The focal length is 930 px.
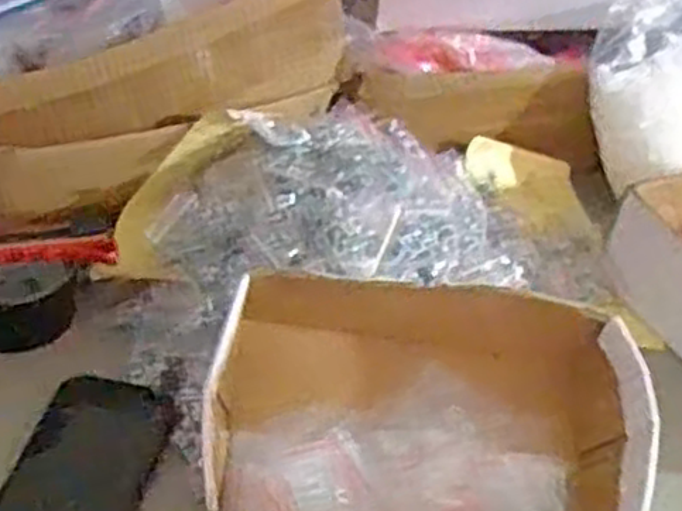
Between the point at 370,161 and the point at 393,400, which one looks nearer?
the point at 393,400

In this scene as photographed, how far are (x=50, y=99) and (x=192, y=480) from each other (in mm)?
299

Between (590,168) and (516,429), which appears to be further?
(590,168)

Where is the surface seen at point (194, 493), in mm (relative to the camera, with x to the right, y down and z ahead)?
(-93, 151, 580)

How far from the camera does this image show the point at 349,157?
73.9 cm

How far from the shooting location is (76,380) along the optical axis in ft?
2.158

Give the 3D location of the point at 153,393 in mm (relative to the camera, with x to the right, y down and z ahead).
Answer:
(-132, 97, 644)

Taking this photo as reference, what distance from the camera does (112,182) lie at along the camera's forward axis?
732 millimetres

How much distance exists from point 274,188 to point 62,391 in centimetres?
21.9

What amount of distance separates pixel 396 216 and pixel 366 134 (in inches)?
3.84

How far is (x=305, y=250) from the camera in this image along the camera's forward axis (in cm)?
67.3

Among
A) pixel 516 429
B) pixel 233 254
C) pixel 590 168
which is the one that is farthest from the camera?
pixel 590 168

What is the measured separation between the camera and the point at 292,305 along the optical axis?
0.610 metres

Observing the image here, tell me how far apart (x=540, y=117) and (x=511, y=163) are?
0.161 ft

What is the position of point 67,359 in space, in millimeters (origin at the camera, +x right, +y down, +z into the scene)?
(-202, 76, 668)

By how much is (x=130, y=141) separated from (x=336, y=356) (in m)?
0.233

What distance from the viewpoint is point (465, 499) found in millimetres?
587

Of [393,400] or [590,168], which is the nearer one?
[393,400]

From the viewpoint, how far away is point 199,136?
0.736 metres

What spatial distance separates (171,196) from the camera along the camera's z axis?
70.9 cm

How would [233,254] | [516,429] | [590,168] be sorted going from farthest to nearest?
[590,168] > [233,254] > [516,429]

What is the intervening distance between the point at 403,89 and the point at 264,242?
246mm

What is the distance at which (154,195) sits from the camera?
0.719 m
